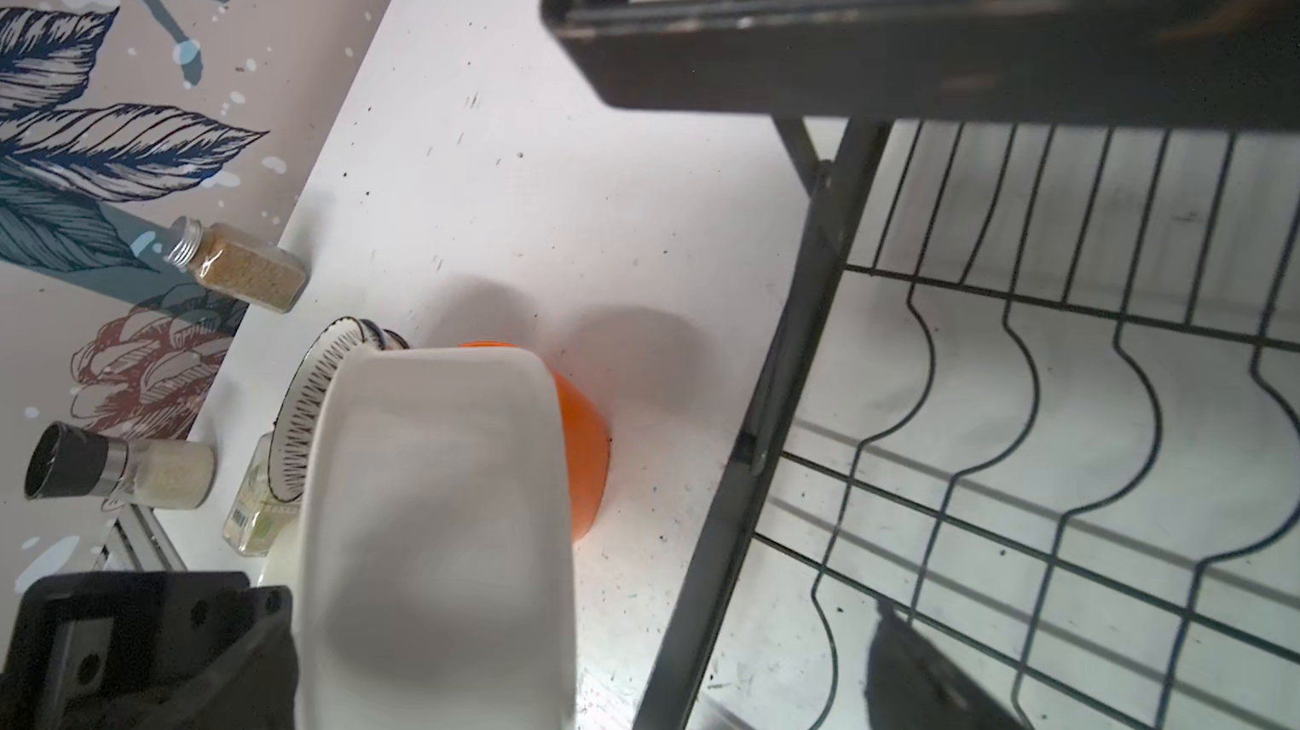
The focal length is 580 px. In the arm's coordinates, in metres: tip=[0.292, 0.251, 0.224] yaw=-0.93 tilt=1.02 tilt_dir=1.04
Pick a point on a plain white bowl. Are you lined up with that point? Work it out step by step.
Plain white bowl: at (442, 566)
Spot straight below the gripper: (823, 616)
Gap right in the image ~ -0.030 m
Gap up in the image ~ 0.012 m
Image right, in the arm's axes = (cos(yaw), sin(yaw)) = (cos(-0.93), sin(-0.93)) = (0.598, -0.802)
Image up, in the arm's axes = (-sin(yaw), cos(yaw)) = (0.802, 0.598)
Move = gap right * image right + gap up * image up = -0.030 * (0.598, -0.802) + 0.012 * (0.802, 0.598) = (-0.008, 0.031) m
Target = tip + move = (0.292, 0.251) + (-0.008, 0.031) = (0.284, 0.282) m
Distance to move = sqrt((-0.008)**2 + 0.031**2) = 0.032 m
Lined up (within 0.02 m)? 0.032 >= 0.02, so no
